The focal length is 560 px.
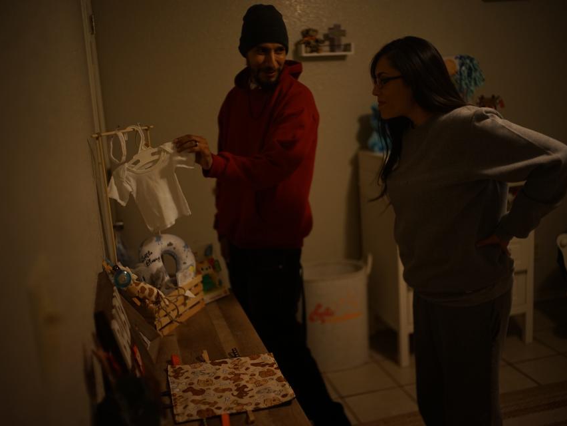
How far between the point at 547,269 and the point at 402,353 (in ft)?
3.55

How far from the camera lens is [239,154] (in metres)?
1.78

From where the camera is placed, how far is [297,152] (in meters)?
1.63

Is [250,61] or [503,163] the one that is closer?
[503,163]

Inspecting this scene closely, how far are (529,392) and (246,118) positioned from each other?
155 cm

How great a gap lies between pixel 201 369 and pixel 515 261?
5.90 feet

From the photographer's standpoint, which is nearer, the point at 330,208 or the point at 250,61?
the point at 250,61

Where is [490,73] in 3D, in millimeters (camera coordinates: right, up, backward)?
(987, 665, -2707)

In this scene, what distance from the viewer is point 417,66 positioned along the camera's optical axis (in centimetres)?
135

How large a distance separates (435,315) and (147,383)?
2.94 feet

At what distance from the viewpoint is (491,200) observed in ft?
4.59

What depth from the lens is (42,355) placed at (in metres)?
0.57

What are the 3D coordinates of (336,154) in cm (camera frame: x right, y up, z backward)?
(25, 28, -266)

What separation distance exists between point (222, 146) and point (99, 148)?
571 mm

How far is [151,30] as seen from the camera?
7.29 ft

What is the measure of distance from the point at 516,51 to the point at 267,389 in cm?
225

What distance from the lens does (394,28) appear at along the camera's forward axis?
2.55 m

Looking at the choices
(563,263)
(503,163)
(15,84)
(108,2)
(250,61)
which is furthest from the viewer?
(563,263)

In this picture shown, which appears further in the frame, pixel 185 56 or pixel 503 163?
pixel 185 56

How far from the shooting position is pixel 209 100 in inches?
91.9

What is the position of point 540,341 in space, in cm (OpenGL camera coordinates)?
(121, -61, -268)

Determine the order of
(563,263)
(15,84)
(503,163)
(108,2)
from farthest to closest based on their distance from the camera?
(563,263)
(108,2)
(503,163)
(15,84)

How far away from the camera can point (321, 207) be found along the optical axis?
8.82ft
